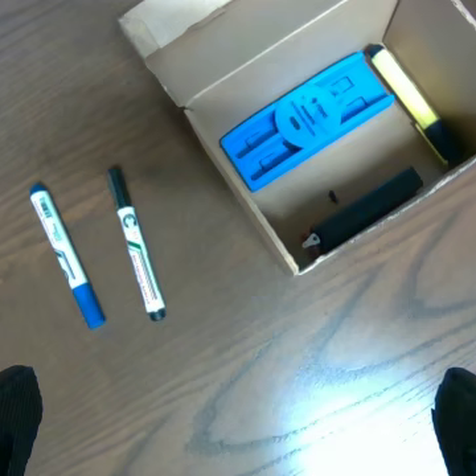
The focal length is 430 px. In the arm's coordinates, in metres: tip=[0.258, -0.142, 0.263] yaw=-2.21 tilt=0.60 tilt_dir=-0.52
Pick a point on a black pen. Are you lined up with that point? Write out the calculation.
Black pen: pixel (152, 296)
Spot straight below the gripper: (258, 324)
Gap right in the picture ≈ -0.088 m
Gap up in the picture ≈ 0.023 m
Picture right, in the arm's axes = (cos(yaw), sin(yaw)) = (cos(-2.21), sin(-2.21)) = (-0.597, -0.803)
Picture up, in the arm's axes = (-sin(yaw), cos(yaw)) = (0.803, -0.597)
Move = gap right × picture right + gap up × picture up = -0.088 × (-0.597, -0.803) + 0.023 × (0.803, -0.597) = (0.071, 0.057) m
New position = tip + move = (0.258, -0.142) + (0.071, 0.057) = (0.329, -0.085) m
Distance to move = √(0.071² + 0.057²) = 0.091 m
Lined up (within 0.02 m)? 0.091 ≥ 0.02, so no
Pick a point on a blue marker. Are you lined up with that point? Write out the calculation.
Blue marker: pixel (40, 197)
Spot straight below the gripper: (258, 324)
Gap right in the picture ≈ -0.193 m
Gap up in the picture ≈ 0.109 m
Picture right, in the arm's axes = (cos(yaw), sin(yaw)) = (cos(-2.21), sin(-2.21)) = (-0.597, -0.803)
Picture up, in the arm's axes = (-sin(yaw), cos(yaw)) = (0.803, -0.597)
Move = gap right × picture right + gap up × picture up = -0.193 × (-0.597, -0.803) + 0.109 × (0.803, -0.597) = (0.203, 0.090) m
New position = tip + move = (0.258, -0.142) + (0.203, 0.090) = (0.461, -0.052) m
Distance to move = √(0.203² + 0.090²) = 0.222 m
Lined up (within 0.02 m)? 0.222 ≥ 0.02, so no
